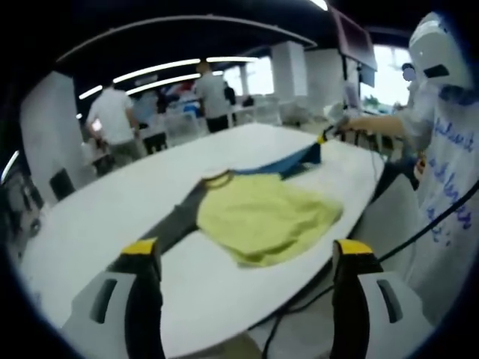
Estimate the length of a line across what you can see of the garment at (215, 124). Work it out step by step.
True span ≈ 29.0 cm
Opposite edges: (207, 126), (227, 122)
Apparent span = √((227 - 207)² + (126 - 122)²) = 20 px
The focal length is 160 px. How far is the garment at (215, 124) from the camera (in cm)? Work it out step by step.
Distance = focal length × true span / apparent span = 160 × 29.0 / 20 = 232.0 cm
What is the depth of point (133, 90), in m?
4.114
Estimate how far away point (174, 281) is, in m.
0.258
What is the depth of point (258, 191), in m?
0.504
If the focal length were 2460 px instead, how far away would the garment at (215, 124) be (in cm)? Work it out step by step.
Distance = focal length × true span / apparent span = 2460 × 29.0 / 20 = 3567.0 cm
